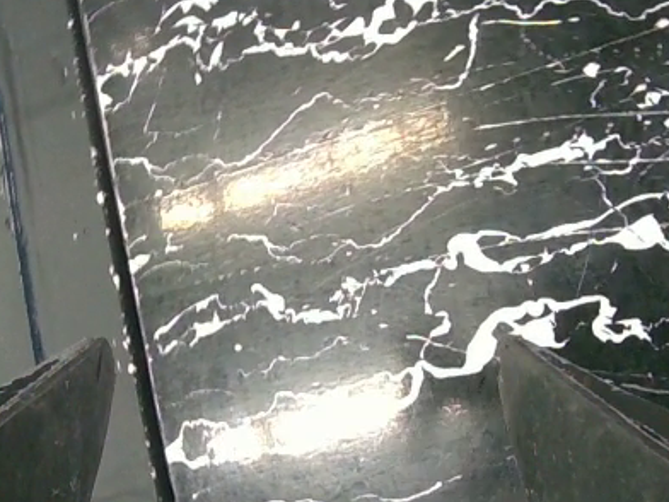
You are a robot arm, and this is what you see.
Prompt: Does the camera see the spot at (x=511, y=219) at a greater distance than the spot at (x=154, y=161)?
Response: no

Prompt: Range to the spot at (x=386, y=40)?
Response: 34.7 cm

Prompt: Estimate how far from the lens the spot at (x=292, y=149) is.
Response: 35.3 cm

Prompt: How far does the camera sit from the spot at (x=502, y=46)?
Response: 33.0 cm

Prompt: How far away from the viewer does the spot at (x=575, y=198) sit?
Response: 31.0 cm

Prompt: 18 cm: is the spot at (x=376, y=185) farther than that from the camera?
Response: yes

